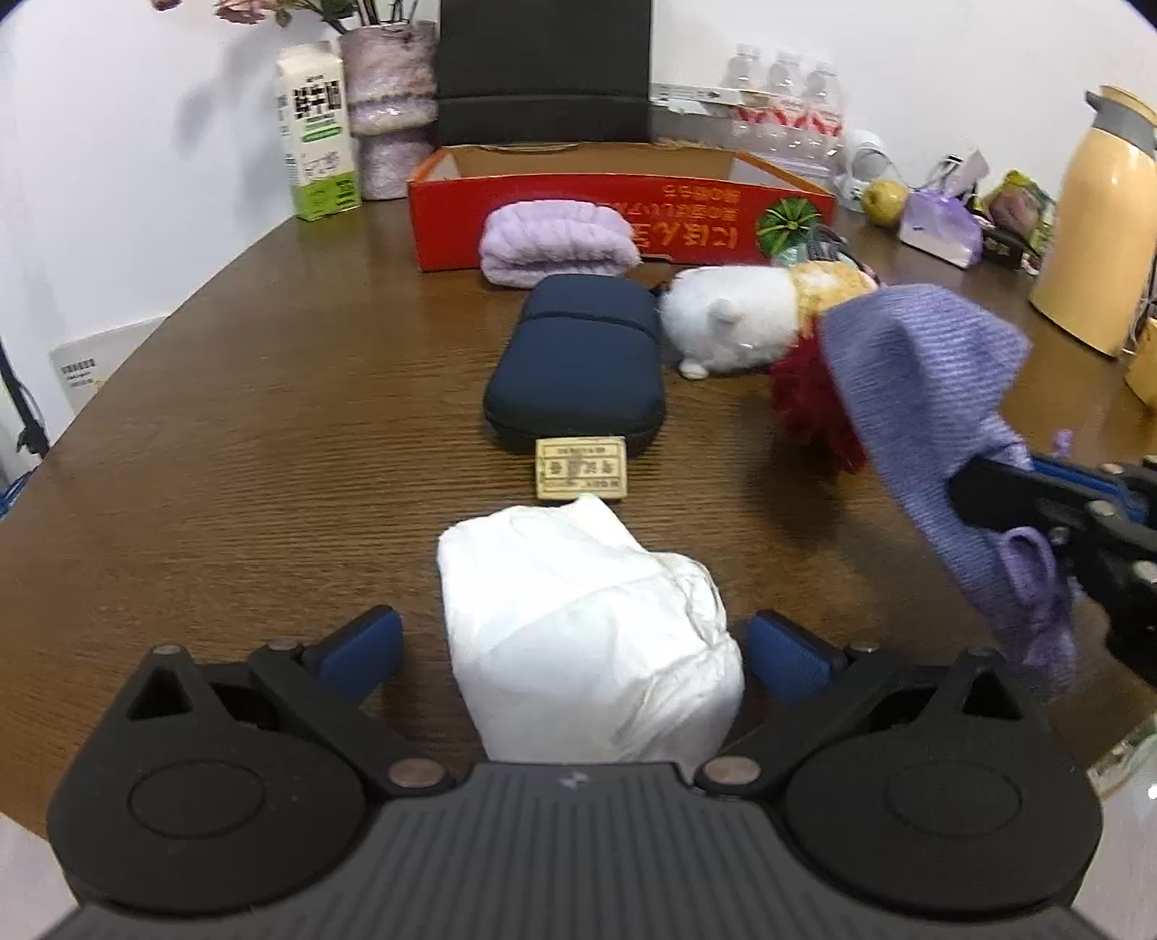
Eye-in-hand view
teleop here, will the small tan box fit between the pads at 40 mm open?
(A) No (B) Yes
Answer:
(B) Yes
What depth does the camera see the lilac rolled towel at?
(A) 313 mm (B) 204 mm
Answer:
(A) 313 mm
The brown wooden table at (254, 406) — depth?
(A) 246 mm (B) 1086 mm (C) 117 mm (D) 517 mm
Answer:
(A) 246 mm
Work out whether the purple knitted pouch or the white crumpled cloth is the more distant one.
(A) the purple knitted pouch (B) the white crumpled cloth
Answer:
(B) the white crumpled cloth
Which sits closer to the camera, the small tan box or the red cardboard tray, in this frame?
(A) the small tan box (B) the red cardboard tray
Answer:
(A) the small tan box
